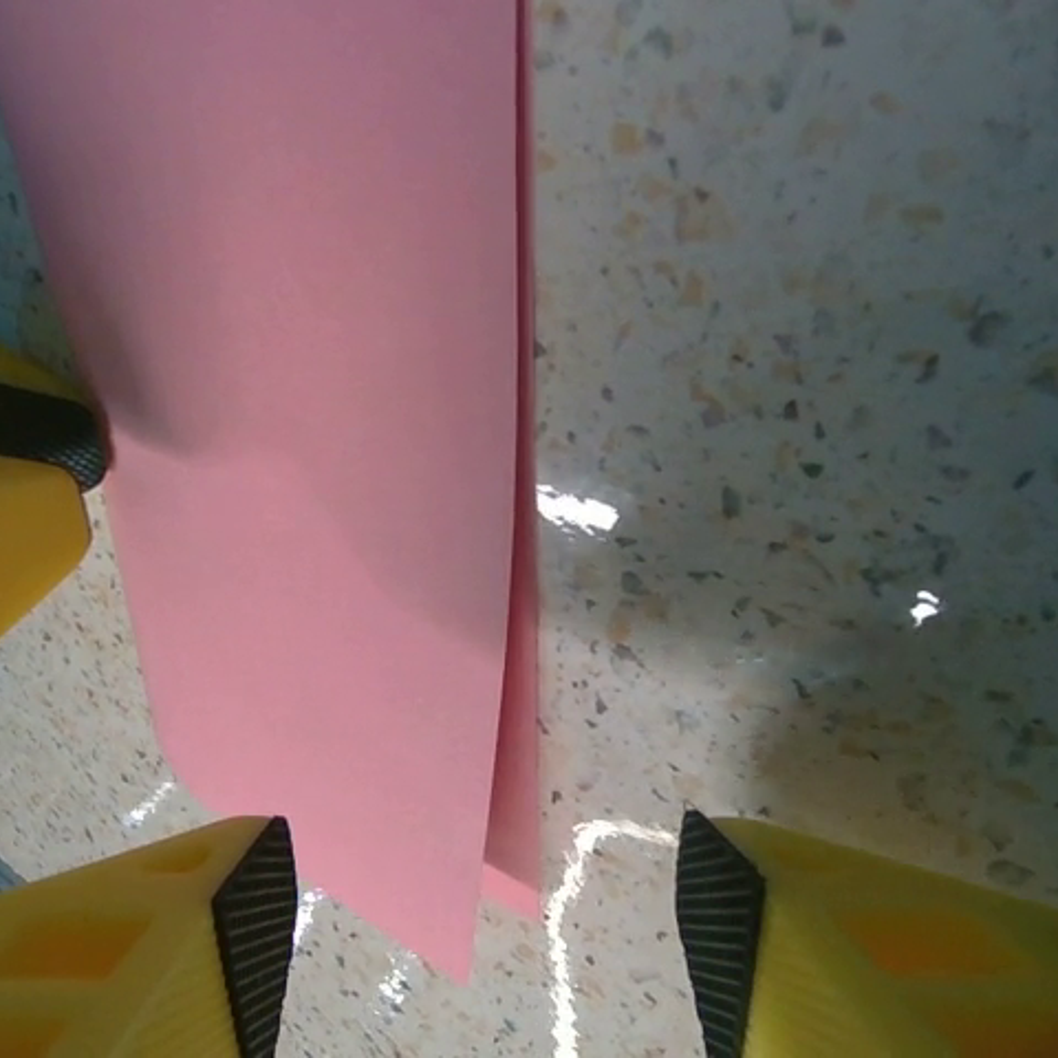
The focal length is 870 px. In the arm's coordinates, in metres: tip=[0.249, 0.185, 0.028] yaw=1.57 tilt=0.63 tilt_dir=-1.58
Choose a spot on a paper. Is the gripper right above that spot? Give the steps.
Paper: at (298, 441)
Spot straight below the gripper: (594, 744)
Error right in the picture ≈ -0.049 m
Error up in the picture ≈ 0.031 m
Picture right, in the arm's axes = (cos(yaw), sin(yaw)) = (cos(1.57), sin(1.57)) = (0.001, 1.000)
Picture up, in the arm's axes = (-sin(yaw), cos(yaw)) = (-1.000, 0.001)
Move = error right × picture right + error up × picture up = -0.049 × (0.001, 1.000) + 0.031 × (-1.000, 0.001) = (-0.031, -0.049) m
Target = tip + move = (0.249, 0.185) + (-0.031, -0.049) = (0.218, 0.136) m
Length of the move = √((-0.031)² + (-0.049)²) = 0.058 m
Lined up (within 0.02 m)? 0.058 ≥ 0.02, so no
